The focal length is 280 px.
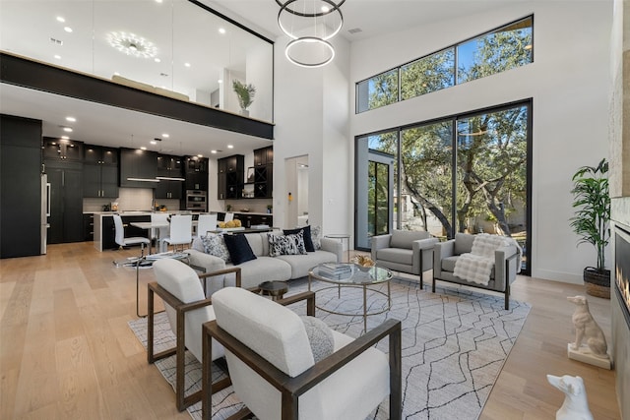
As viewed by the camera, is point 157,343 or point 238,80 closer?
point 157,343

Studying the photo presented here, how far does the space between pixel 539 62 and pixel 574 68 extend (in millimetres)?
472

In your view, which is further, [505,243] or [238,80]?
[238,80]

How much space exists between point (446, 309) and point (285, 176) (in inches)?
199

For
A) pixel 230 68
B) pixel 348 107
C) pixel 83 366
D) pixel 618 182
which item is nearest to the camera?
pixel 618 182

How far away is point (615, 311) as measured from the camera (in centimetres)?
189

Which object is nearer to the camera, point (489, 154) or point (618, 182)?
point (618, 182)

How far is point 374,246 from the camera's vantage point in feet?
14.3

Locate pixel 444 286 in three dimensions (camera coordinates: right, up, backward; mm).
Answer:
(1863, -1105, -3977)

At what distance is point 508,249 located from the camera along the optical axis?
331 cm

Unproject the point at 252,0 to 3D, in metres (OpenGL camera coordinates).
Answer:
(-1.29, 4.34, -5.72)

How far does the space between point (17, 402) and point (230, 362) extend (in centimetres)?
147

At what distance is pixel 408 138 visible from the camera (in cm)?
612

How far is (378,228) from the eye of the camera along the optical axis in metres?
6.77

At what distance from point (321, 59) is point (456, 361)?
6277mm

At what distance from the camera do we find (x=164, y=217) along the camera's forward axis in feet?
19.2

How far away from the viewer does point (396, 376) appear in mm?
1381

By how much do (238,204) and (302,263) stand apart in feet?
20.2

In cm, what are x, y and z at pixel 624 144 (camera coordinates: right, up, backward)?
(138, 29, -123)

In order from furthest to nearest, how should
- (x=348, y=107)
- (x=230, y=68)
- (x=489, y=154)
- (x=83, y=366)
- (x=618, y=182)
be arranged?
(x=230, y=68) → (x=348, y=107) → (x=489, y=154) → (x=83, y=366) → (x=618, y=182)

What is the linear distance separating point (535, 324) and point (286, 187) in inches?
221

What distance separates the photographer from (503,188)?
4785mm

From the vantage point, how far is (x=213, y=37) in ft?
22.7
